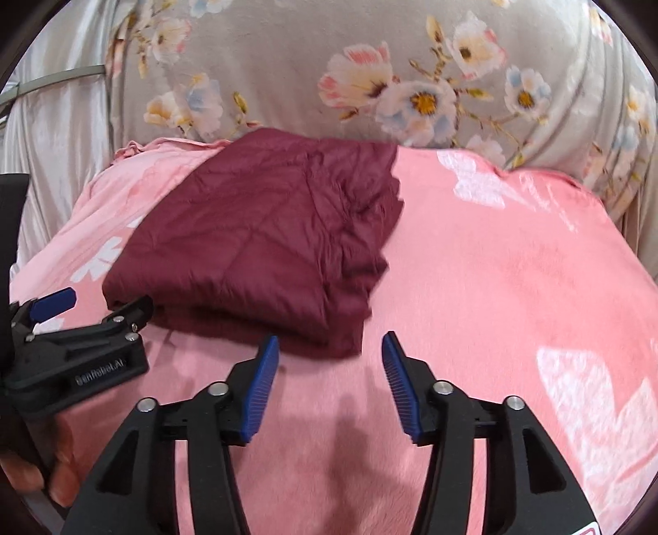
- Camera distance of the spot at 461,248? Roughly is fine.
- 11 inches
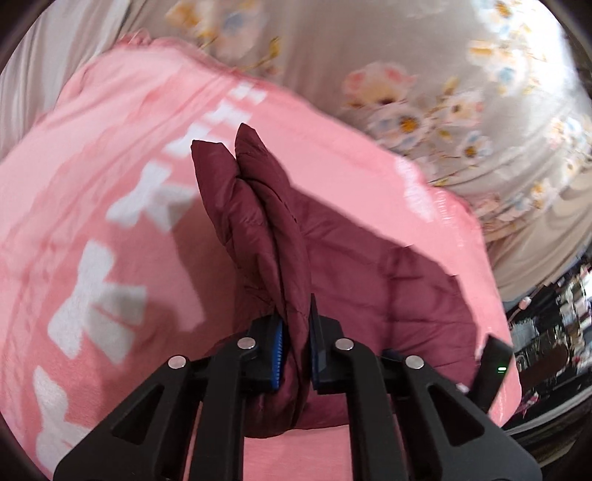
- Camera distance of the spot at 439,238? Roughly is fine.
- 22 inches
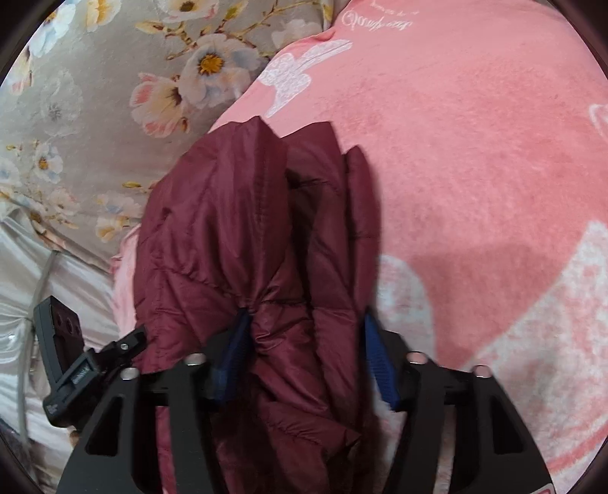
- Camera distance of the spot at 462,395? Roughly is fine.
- 2 inches
